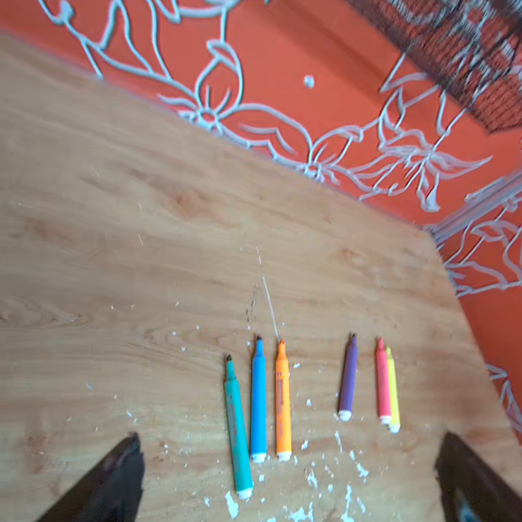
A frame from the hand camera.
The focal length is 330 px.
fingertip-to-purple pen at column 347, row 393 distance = 365 mm
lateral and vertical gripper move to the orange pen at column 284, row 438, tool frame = right by 3 mm, down by 224 mm
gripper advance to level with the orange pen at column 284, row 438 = 175 mm
